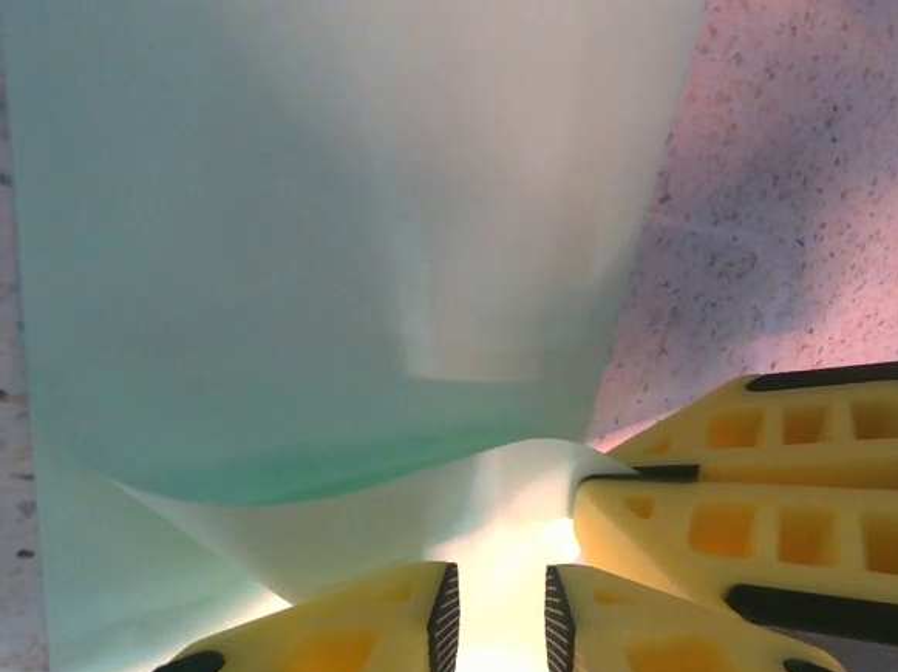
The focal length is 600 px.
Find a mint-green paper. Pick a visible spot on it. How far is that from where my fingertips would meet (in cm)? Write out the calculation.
Where the fingertips would meet: pixel (502, 590), depth ≈ 9.3 cm
Mint-green paper: pixel (328, 232), depth ≈ 8.0 cm
Forward = object depth - fingertip depth = 8.0 - 9.3 = -1.3 cm
Right of the fingertips ≈ -2.3 cm
Down from the fingertips ≈ -5.3 cm
Total distance = √(forward² + right² + down²) = √((-1.3)² + (-2.3)² + (-5.3)²) = 5.9 cm
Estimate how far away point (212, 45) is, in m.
0.064
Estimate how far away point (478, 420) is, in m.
0.111
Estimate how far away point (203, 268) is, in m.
0.072
